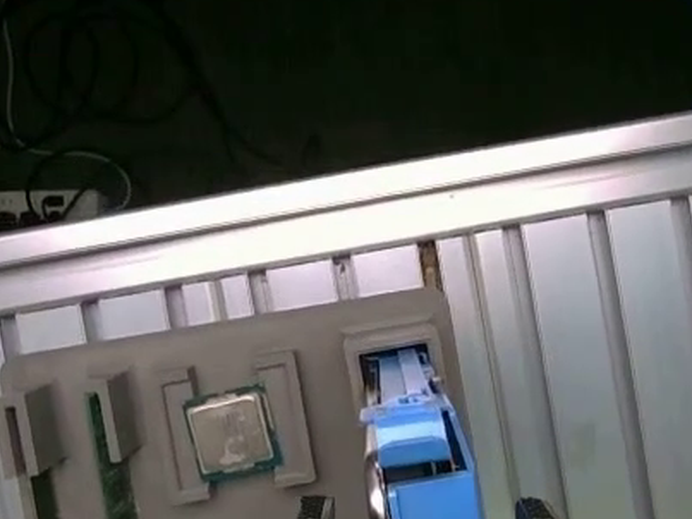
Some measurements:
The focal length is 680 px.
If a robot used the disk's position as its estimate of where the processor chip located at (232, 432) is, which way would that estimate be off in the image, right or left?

right

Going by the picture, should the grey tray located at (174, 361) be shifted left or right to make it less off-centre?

right

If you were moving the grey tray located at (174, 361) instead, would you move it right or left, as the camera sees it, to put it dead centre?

right

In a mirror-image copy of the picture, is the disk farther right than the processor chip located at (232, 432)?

no

